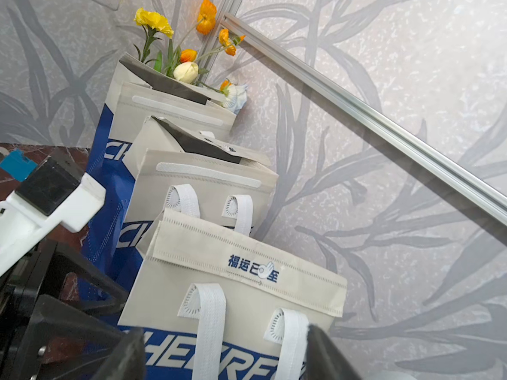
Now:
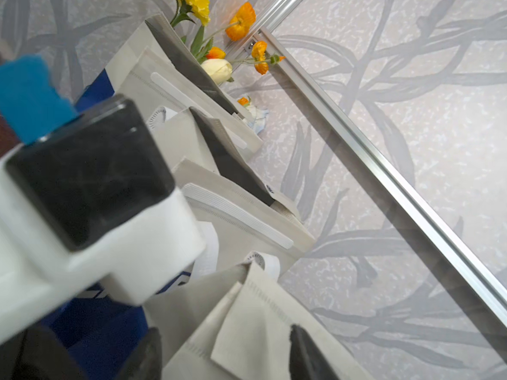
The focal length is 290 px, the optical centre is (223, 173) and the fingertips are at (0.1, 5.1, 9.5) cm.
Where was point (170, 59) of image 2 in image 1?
[144, 80]
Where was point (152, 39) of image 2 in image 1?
[127, 71]
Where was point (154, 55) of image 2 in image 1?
[129, 84]
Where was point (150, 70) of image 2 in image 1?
[131, 95]
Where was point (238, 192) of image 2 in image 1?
[201, 159]
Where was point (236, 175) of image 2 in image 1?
[199, 149]
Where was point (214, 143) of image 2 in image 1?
[173, 132]
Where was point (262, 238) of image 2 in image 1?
[233, 184]
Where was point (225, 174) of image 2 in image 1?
[188, 149]
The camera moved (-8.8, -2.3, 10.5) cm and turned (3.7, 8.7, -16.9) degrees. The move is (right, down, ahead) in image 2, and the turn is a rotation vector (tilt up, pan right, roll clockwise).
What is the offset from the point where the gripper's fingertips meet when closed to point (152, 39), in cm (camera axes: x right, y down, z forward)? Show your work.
Same point in image 1: (127, 71)
Lens distortion: small, but non-square pixels can throw off triangulation
Depth: about 28.0 cm
Right of the camera: about -6.9 cm
Down from the camera: about -12.2 cm
From the fingertips = (right, down, depth) - fingertips = (-6.9, -12.2, 28.0) - (0.1, 5.1, 9.5) = (-7.0, -17.3, 18.5) cm
Between the fingers? no
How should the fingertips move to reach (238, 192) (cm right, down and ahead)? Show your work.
Same point in image 1: (201, 159)
Lens distortion: small
With the camera's turn undone = (201, 159) rotated by (-3.7, -8.7, 16.9) degrees = (159, 165)
Disparity in x = 159 - 238 = -79 px
Pixels from centre = 159 - 223 = -64 px
Depth = (focal length * move right - pixels from centre * move ahead) / disparity = (290 * (-8.8) - (-64) * 10.5) / (-79) = (-2552 - (-672)) / (-79) = -1880 / (-79) = 23.8 cm
Right of the camera: about 1.2 cm
Down from the camera: about 1.4 cm
From the fingertips = (right, down, depth) - fingertips = (1.2, 1.4, 23.8) - (0.1, 5.1, 9.5) = (1.1, -3.7, 14.3) cm
Between the fingers? no
